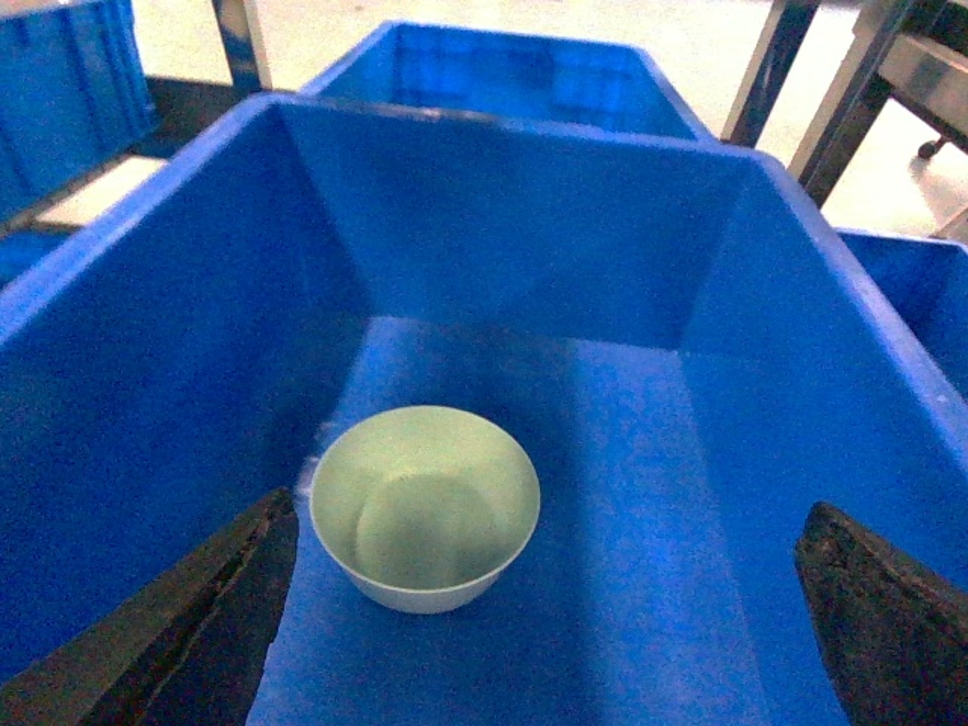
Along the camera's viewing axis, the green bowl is 37.2 cm out.
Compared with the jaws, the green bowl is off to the left.
